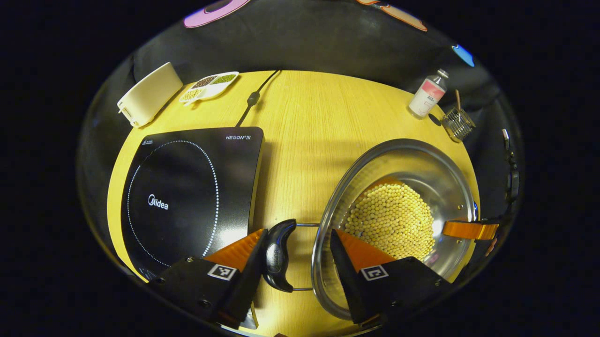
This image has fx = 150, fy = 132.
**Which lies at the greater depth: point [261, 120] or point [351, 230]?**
point [261, 120]

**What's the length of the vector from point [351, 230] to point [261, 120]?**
22 centimetres

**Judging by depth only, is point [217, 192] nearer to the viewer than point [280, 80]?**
yep

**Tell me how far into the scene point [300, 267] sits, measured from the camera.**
14 centimetres

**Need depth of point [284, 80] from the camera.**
28 centimetres

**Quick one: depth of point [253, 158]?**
15 centimetres

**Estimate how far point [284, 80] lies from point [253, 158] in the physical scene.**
26 centimetres

